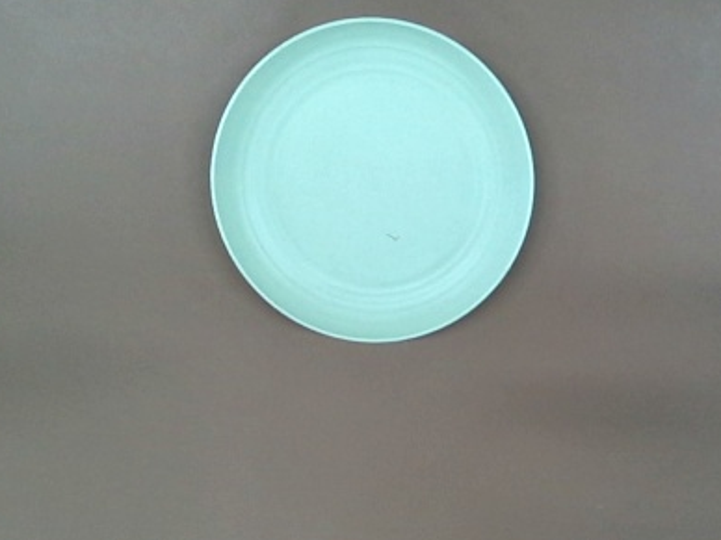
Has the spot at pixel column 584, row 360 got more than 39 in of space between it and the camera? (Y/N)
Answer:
N.
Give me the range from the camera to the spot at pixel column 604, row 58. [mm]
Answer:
It's roughly 501 mm from the lens.
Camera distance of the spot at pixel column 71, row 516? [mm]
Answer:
Roughly 602 mm.
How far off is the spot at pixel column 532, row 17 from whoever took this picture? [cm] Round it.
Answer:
50 cm or so.
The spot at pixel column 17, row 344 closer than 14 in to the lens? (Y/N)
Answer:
N.
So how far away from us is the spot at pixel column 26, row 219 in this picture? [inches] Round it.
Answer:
I'd estimate 22 in.
